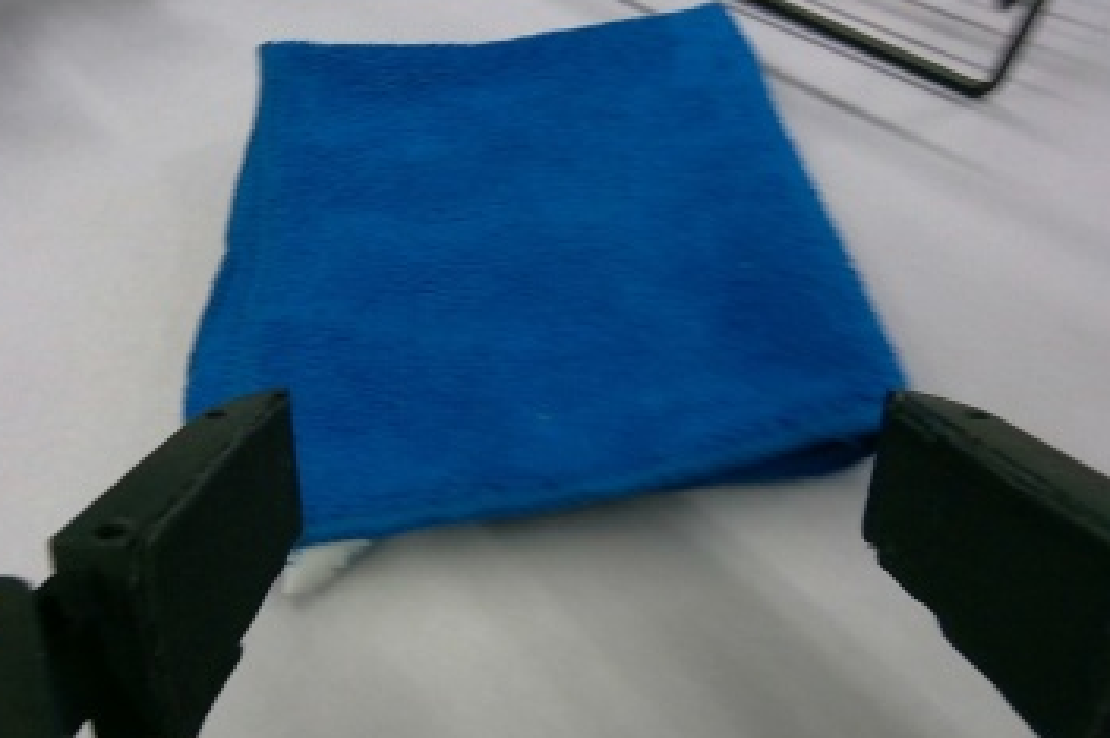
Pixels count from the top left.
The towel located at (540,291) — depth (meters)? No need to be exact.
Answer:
Roughly 0.16 m from the viewpoint.
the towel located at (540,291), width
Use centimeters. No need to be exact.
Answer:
The towel located at (540,291): about 16 cm.
